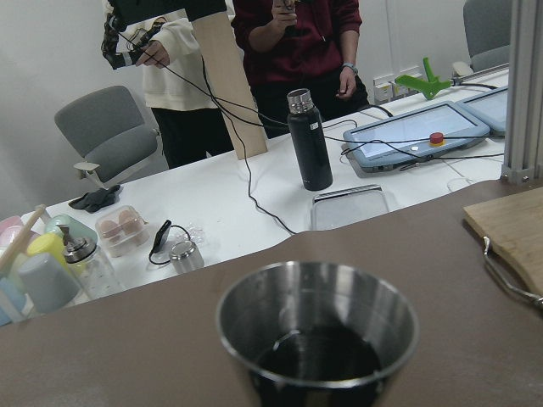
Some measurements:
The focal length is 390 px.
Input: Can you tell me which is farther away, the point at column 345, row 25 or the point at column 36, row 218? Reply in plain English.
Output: Probably the point at column 345, row 25.
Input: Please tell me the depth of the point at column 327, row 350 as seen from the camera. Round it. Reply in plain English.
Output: Roughly 1 ft.
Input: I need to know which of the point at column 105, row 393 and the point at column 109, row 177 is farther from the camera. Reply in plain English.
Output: The point at column 109, row 177 is the more distant one.
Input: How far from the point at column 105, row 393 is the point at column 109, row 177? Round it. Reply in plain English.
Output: Close to 6 ft.
